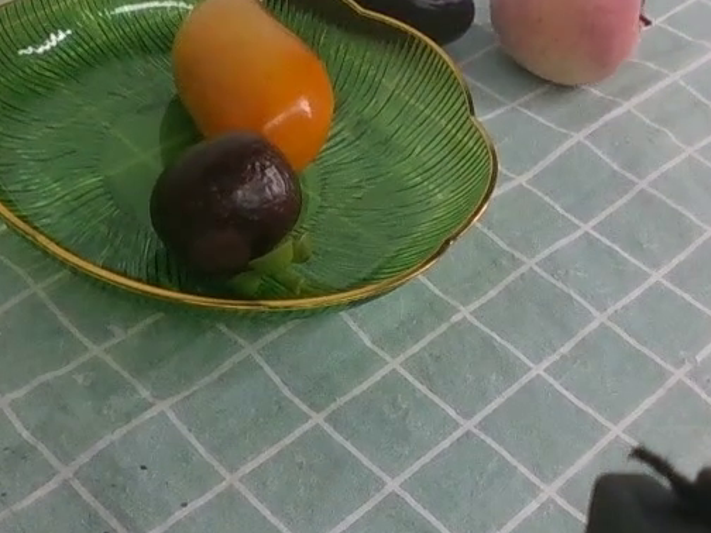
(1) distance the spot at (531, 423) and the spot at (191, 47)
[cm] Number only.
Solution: 22.1
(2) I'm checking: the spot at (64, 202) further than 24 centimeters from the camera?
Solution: Yep
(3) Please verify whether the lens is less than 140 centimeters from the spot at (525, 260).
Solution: Yep
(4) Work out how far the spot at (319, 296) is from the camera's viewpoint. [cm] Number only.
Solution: 48.2
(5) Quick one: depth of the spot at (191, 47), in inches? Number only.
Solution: 22.3
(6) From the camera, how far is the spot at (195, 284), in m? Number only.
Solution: 0.508
